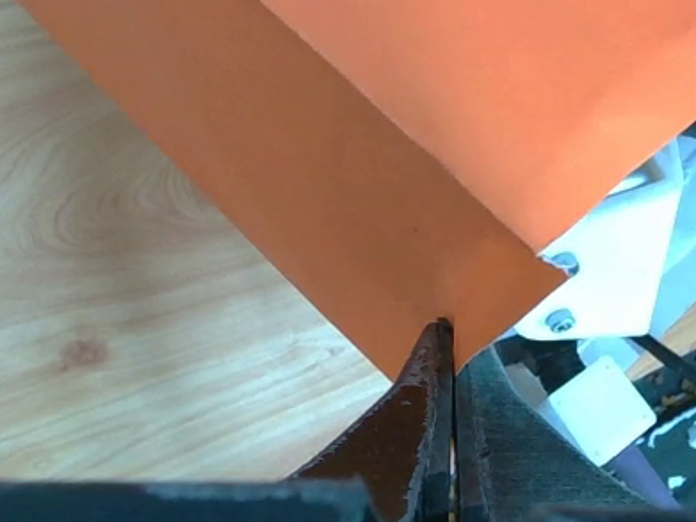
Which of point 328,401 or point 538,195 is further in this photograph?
point 328,401

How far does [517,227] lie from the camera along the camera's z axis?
100 mm

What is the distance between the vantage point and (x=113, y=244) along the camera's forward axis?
1.019ft

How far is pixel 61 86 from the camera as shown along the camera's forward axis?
0.984 feet

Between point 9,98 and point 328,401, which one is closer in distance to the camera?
point 9,98

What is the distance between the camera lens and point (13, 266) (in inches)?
11.75

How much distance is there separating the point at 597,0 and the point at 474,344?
0.189 ft

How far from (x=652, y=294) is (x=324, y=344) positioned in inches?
8.33

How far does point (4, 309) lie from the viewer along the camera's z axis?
29.9 cm

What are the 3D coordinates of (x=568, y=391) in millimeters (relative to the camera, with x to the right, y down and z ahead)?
(47, 28, 160)

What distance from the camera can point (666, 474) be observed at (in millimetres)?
432

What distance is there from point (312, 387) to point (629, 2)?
0.872 ft

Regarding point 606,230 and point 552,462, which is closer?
point 552,462

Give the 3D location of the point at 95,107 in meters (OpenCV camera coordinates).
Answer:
(-0.093, -0.058, 0.304)

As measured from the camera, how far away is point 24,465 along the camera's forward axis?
0.305 m

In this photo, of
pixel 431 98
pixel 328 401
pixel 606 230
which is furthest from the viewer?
pixel 328 401

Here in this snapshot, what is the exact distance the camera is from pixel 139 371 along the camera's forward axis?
318 millimetres

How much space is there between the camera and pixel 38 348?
0.304m

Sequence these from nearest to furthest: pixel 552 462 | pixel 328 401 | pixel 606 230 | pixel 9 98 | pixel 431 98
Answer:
pixel 552 462
pixel 431 98
pixel 606 230
pixel 9 98
pixel 328 401

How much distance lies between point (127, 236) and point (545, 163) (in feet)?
0.785

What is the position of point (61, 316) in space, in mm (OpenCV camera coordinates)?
(-105, 20, 306)

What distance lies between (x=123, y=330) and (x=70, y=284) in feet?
0.086

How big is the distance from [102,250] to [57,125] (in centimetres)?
4.9
